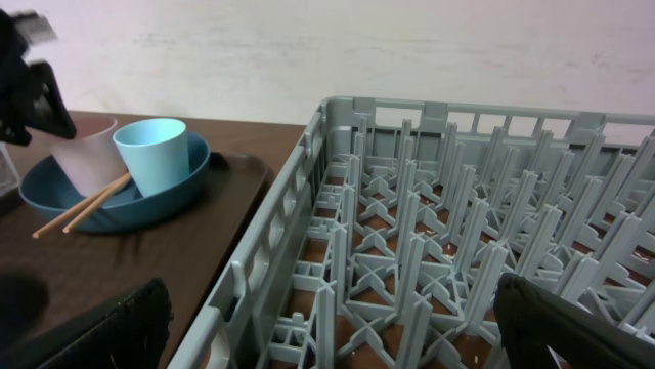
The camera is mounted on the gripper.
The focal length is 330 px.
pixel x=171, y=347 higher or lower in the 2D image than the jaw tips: Lower.
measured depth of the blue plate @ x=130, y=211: 13.1 in.
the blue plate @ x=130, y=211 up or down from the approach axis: Down.
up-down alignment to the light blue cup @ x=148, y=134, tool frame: Down by 1.6 in.
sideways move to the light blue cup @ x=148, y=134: Left by 8.4 in.
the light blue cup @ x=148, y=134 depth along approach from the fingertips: 12.4 in.
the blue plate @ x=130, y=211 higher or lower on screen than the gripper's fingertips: Higher.
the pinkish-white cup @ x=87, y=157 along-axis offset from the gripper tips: 10.8 in.
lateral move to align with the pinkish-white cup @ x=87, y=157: Left by 10.6 in.
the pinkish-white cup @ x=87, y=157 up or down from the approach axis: Down.
